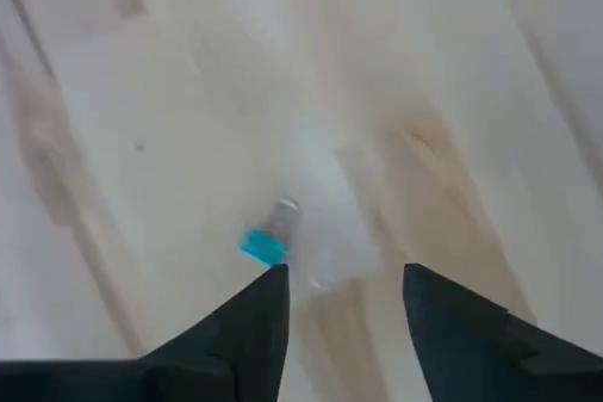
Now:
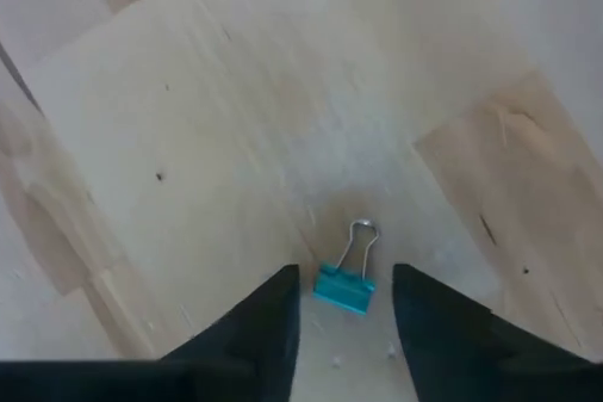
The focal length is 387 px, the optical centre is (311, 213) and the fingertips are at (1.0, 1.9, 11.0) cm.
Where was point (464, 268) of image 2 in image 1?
[356, 245]
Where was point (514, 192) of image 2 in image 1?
[405, 198]
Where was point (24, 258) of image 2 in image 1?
[31, 195]
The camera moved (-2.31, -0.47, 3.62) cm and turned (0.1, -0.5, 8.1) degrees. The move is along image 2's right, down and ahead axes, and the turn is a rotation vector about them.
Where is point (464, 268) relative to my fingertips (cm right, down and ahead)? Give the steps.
Same point in image 1: (356, 245)
Lens distortion: small
Without the rotation = (356, 245) rotated by (-0.1, 0.5, -8.1) degrees = (364, 239)
Parallax in x = 364 - 464 = -100 px
Pixels from centre = 364 - 311 = 53 px
Depth = (focal length * move right - pixels from centre * move ahead) / parallax = (387 * (-2.31) - 53 * 3.62) / (-100) = (-893.97 - 191.86) / (-100) = -1085.83 / (-100) = 10.9 cm
Right of the camera = (x - centre x) * depth / focal length = (464 - 311) * 10.9 / 387 = 4.3 cm
Down from the camera = (y - centre y) * depth / focal length = (268 - 213) * 10.9 / 387 = 1.5 cm
From the fingertips = (right, down, depth) - fingertips = (4.3, 1.5, 10.9) - (1.0, 1.9, 11.0) = (3.3, -0.4, -0.1) cm
Between the fingers? maybe
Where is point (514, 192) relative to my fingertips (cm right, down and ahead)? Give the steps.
Same point in image 1: (405, 198)
Lens distortion: small
Without the rotation = (405, 198) rotated by (-0.1, 0.5, -8.1) degrees = (406, 185)
Parallax in x = 406 - 514 = -108 px
Pixels from centre = 406 - 311 = 95 px
Depth = (focal length * move right - pixels from centre * move ahead) / parallax = (387 * (-2.31) - 95 * 3.62) / (-108) = (-893.97 - 343.9) / (-108) = -1237.87 / (-108) = 11.5 cm
Right of the camera = (x - centre x) * depth / focal length = (514 - 311) * 11.5 / 387 = 6.0 cm
Down from the camera = (y - centre y) * depth / focal length = (192 - 213) * 11.5 / 387 = -0.6 cm
From the fingertips = (right, down, depth) - fingertips = (6.0, -0.6, 11.5) - (1.0, 1.9, 11.0) = (5.0, -2.5, 0.5) cm
Between the fingers? no
